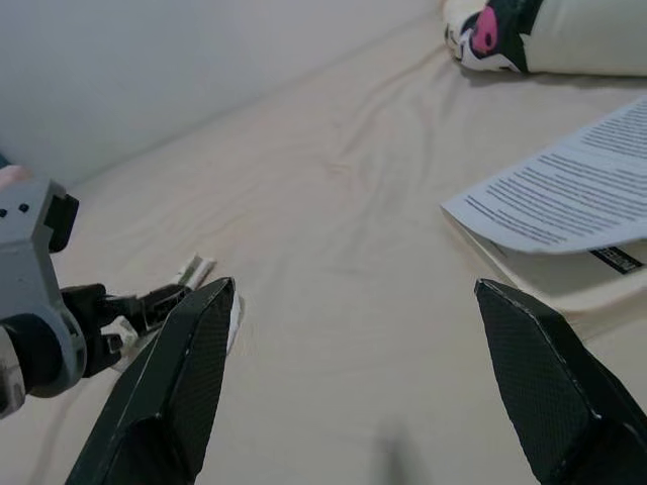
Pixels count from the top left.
Prompt: Measure how far pixel <297, 297> and pixel <479, 259> are from each other. In meters, please. Round it. Number only.
Response: 0.14

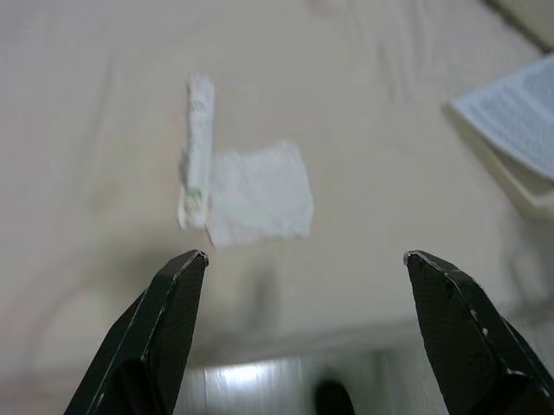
Prompt: Measure how far pixel <257, 63> and pixel <251, 100> are from each other. In meters, please. Round it. Number only.
Response: 0.05

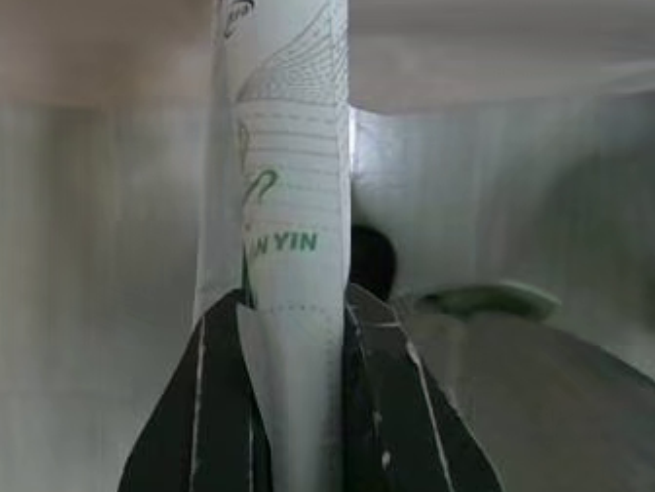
Prompt: Measure how far pixel <652, 256> and pixel <330, 407> are from each other. In meters, please. Round it. Number only.
Response: 0.66

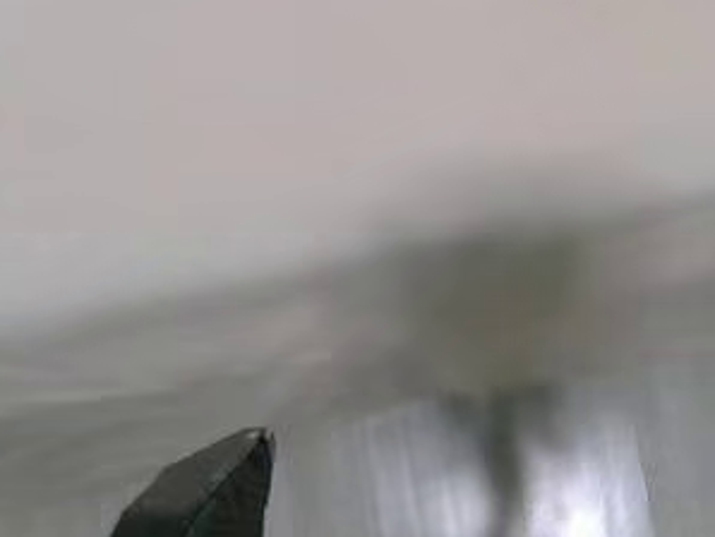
Prompt: Measure how far pixel <694, 20> and pixel <380, 133> are from each other. In meters, please. Round it. Number only.
Response: 0.08

